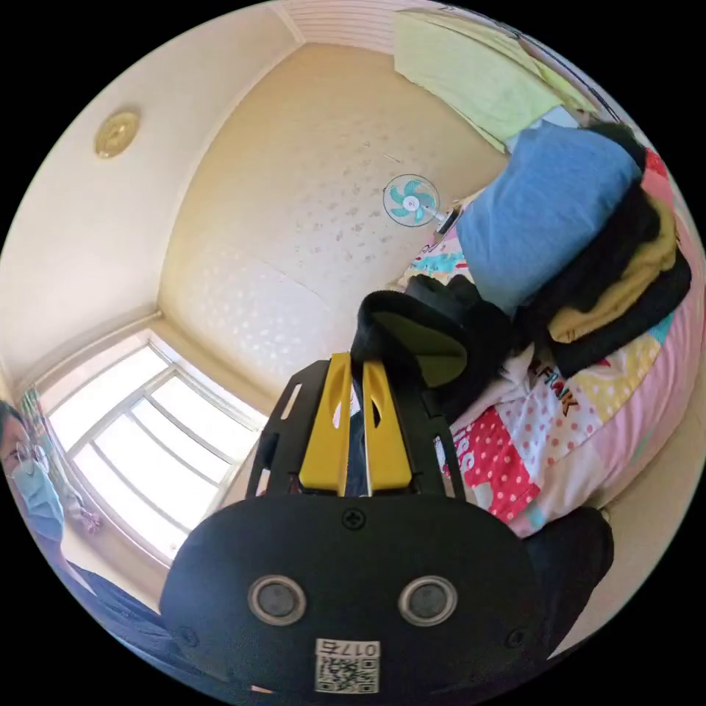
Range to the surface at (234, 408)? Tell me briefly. The range from the camera to the surface at (234, 408) is 240 cm.
